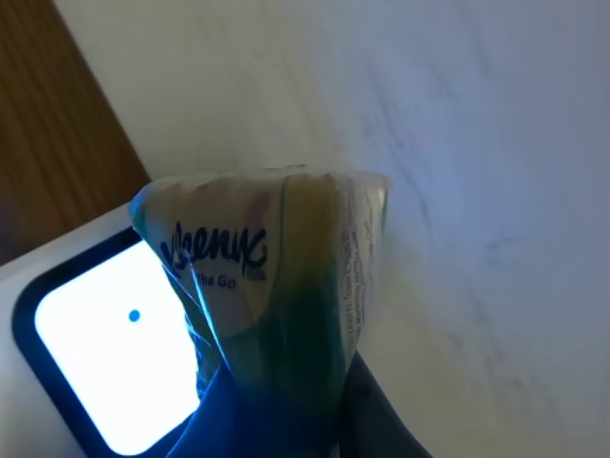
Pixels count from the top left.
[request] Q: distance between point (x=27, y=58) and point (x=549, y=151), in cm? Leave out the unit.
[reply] 24.2
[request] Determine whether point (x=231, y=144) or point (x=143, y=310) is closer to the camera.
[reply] point (x=143, y=310)
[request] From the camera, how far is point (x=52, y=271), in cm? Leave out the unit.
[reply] 13.6
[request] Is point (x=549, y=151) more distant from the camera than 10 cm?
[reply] Yep.
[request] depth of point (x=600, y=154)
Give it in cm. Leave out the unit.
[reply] 16.5
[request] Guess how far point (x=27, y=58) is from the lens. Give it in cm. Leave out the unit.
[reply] 21.8
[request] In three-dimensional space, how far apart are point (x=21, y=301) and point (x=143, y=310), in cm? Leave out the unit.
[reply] 4.1
